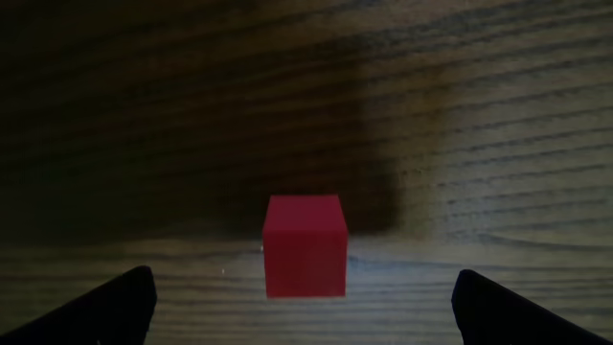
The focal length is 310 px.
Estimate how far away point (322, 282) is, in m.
0.098
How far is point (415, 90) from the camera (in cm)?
10.9
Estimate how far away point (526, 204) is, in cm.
12.4
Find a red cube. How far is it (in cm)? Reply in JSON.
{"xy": [305, 226], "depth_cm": 9.6}
